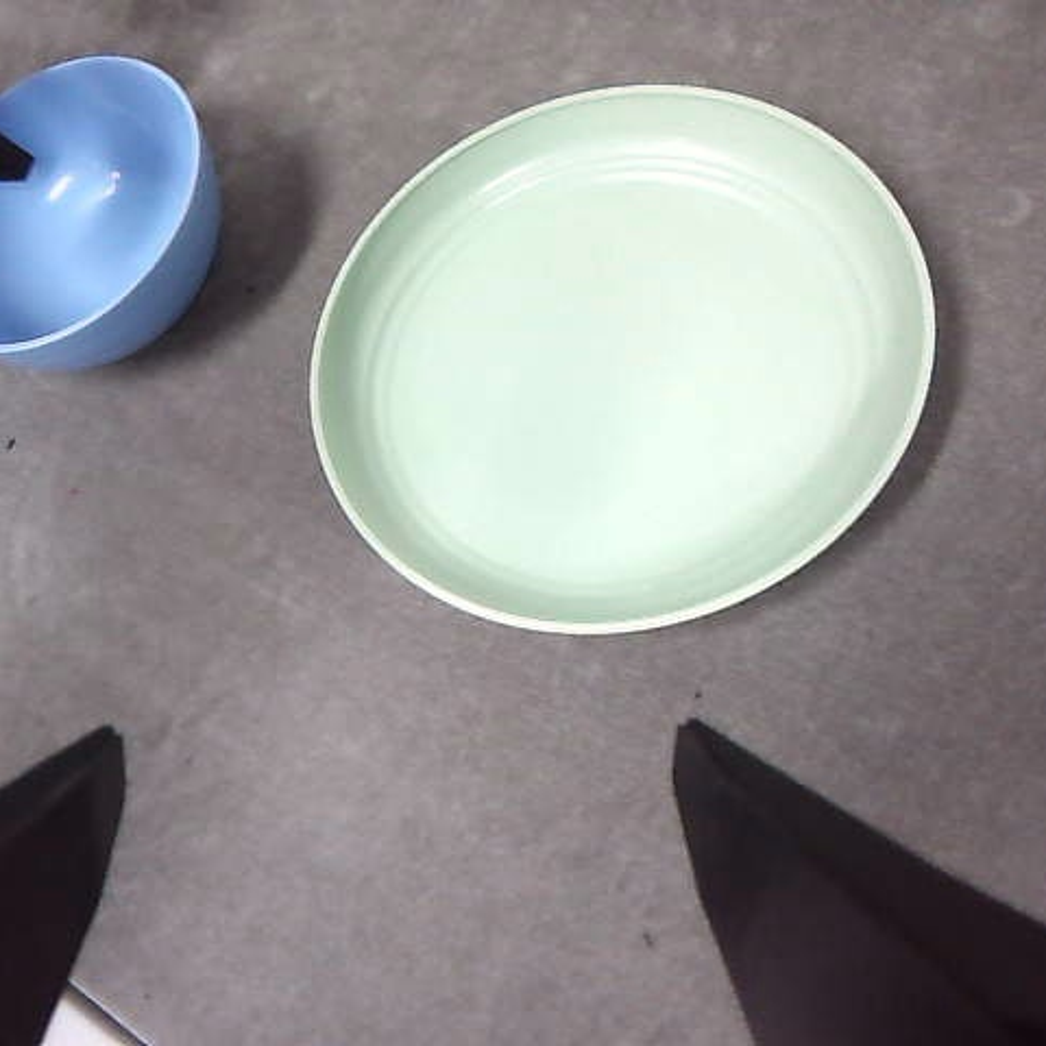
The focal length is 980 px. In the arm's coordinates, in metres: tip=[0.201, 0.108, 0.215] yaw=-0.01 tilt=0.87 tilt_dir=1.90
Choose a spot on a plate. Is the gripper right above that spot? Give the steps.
Plate: at (622, 351)
Going straight down, the gripper lands at: (631, 885)
Error right in the image ≈ 0.013 m
Error up in the image ≈ 0.173 m
Image right, in the arm's axes = (cos(yaw), sin(yaw)) = (cos(-0.01), sin(-0.01)) = (1.000, -0.010)
Image up, in the arm's axes = (-sin(yaw), cos(yaw)) = (0.010, 1.000)
Move = error right × image right + error up × image up = 0.013 × (1.000, -0.010) + 0.173 × (0.010, 1.000) = (0.015, 0.173) m
New position = tip + move = (0.201, 0.108) + (0.015, 0.173) = (0.216, 0.281) m
Length of the move = √(0.015² + 0.173²) = 0.174 m
Lined up (within 0.02 m)? 0.174 ≥ 0.02, so no
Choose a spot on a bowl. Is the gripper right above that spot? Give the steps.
Bowl: at (66, 208)
Going straight down, the gripper lands at: (631, 885)
Error right in the image ≈ -0.216 m
Error up in the image ≈ 0.281 m
Image right, in the arm's axes = (cos(yaw), sin(yaw)) = (cos(-0.01), sin(-0.01)) = (1.000, -0.010)
Image up, in the arm's axes = (-sin(yaw), cos(yaw)) = (0.010, 1.000)
Move = error right × image right + error up × image up = -0.216 × (1.000, -0.010) + 0.281 × (0.010, 1.000) = (-0.213, 0.283) m
New position = tip + move = (0.201, 0.108) + (-0.213, 0.283) = (-0.012, 0.391) m
Length of the move = √((-0.213)² + 0.283²) = 0.354 m
Lined up (within 0.02 m)? 0.354 ≥ 0.02, so no
